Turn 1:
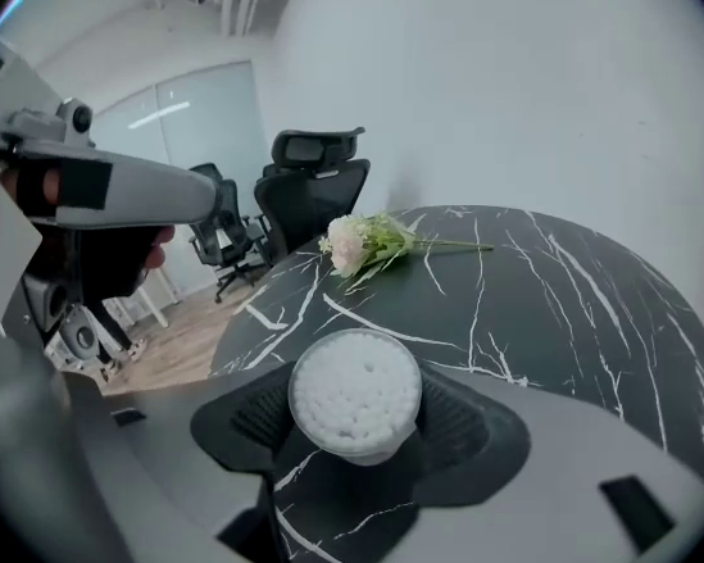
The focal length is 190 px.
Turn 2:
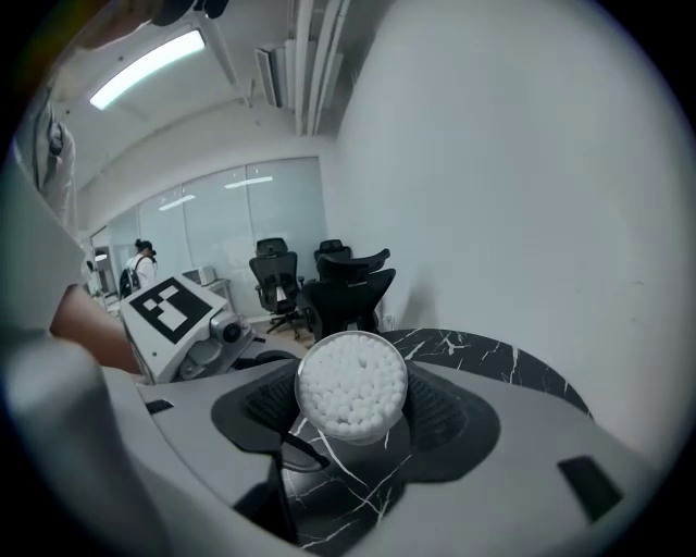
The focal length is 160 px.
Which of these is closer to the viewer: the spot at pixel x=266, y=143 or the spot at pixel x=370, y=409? spot at pixel x=370, y=409
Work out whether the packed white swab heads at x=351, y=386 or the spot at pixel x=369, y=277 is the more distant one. spot at pixel x=369, y=277
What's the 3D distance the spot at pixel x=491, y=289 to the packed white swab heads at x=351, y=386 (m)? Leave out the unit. 0.68
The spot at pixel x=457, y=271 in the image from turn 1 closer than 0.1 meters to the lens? no
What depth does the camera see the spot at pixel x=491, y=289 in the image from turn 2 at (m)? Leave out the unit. 0.50
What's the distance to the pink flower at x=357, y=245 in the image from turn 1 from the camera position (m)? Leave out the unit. 0.31
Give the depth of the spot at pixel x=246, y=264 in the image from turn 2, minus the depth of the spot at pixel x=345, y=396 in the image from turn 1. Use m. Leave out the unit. 2.32
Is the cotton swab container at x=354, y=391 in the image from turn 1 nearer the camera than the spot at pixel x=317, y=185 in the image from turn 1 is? yes
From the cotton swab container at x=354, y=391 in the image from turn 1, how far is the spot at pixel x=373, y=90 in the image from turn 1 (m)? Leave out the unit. 1.22
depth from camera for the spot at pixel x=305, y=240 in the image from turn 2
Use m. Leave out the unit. 2.52
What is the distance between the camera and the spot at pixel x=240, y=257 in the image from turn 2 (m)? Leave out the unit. 2.36
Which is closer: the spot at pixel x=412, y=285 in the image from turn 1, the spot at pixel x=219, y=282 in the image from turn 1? spot at pixel x=412, y=285 in the image from turn 1
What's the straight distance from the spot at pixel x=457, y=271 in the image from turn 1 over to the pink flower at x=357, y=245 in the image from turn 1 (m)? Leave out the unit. 0.16
